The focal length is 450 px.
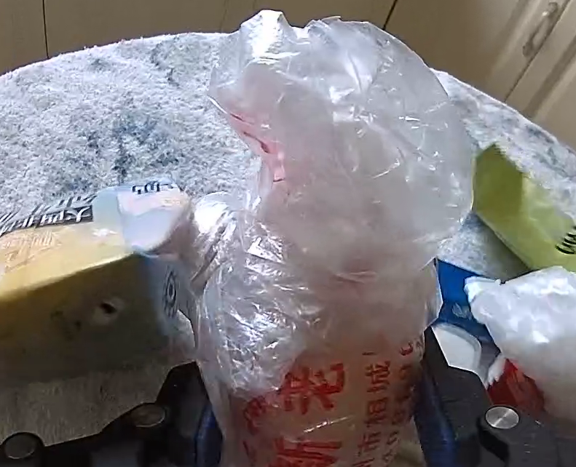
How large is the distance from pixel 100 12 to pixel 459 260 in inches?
30.34

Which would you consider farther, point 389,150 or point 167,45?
point 167,45

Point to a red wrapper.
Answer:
(513, 388)

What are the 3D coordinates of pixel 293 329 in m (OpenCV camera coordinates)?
(0.001, 0.018, 0.086)

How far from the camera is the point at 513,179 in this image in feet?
0.665

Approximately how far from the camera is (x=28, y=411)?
5.15 inches

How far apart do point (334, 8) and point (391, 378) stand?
108.1 cm

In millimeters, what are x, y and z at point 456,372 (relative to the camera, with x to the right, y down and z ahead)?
(37, 31, 95)

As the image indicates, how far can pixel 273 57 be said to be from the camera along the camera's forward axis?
0.084 metres

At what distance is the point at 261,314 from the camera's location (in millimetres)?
87

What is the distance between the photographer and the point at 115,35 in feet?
2.545

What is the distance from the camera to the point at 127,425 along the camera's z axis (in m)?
0.079

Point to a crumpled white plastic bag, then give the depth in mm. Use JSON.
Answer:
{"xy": [561, 340], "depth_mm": 134}

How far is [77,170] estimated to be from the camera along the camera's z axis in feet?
0.634

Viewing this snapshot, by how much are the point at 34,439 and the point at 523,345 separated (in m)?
0.143

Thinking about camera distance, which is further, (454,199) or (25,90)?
(25,90)

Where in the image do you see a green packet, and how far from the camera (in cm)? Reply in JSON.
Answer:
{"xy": [539, 209], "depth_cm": 19.7}

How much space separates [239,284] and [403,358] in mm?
37

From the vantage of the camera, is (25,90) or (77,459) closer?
(77,459)

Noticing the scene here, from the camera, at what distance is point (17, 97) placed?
0.687 ft
